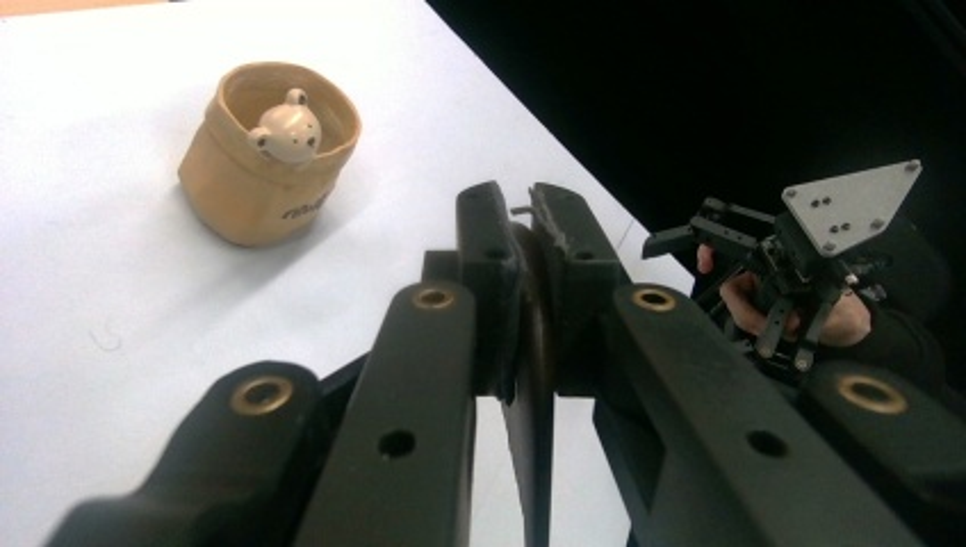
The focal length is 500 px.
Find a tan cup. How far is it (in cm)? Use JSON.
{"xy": [256, 199], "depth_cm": 26.0}
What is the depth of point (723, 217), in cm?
38.4
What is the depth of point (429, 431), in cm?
5.5
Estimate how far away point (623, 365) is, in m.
0.076
